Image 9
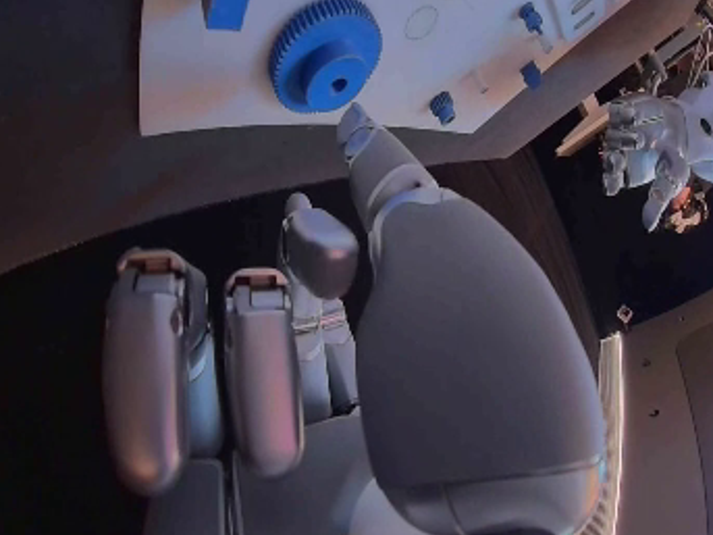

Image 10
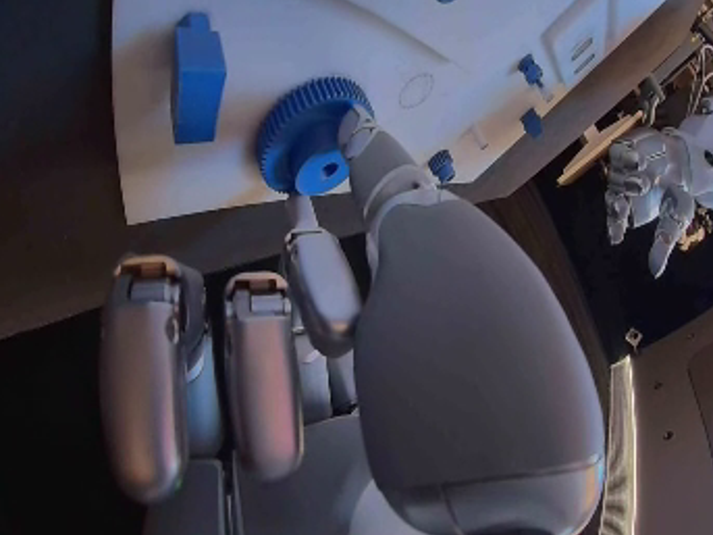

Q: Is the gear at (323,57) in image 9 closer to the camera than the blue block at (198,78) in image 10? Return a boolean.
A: false
